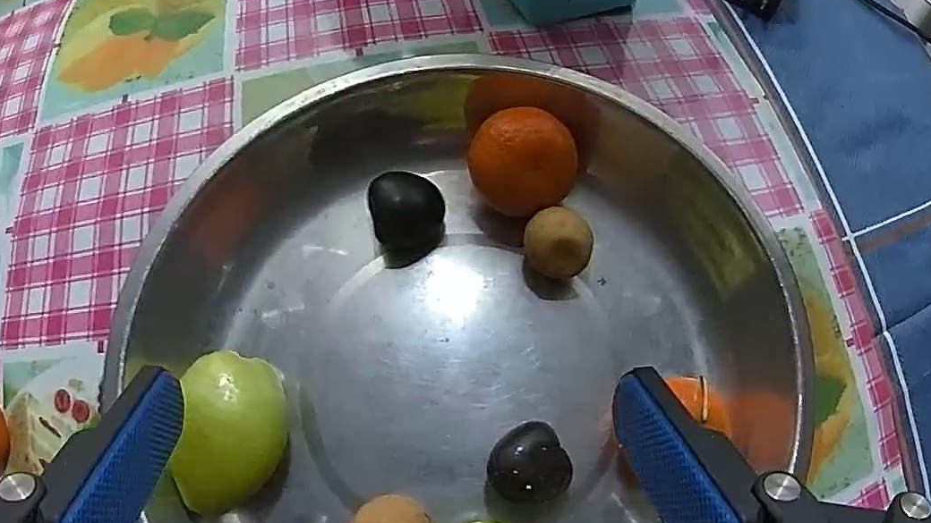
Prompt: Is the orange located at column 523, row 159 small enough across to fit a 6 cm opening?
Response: yes

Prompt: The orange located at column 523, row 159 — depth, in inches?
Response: 7.2 in

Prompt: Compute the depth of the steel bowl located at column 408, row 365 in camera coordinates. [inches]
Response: 7.4 in

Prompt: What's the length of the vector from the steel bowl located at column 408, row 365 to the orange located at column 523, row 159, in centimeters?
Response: 8.2 cm

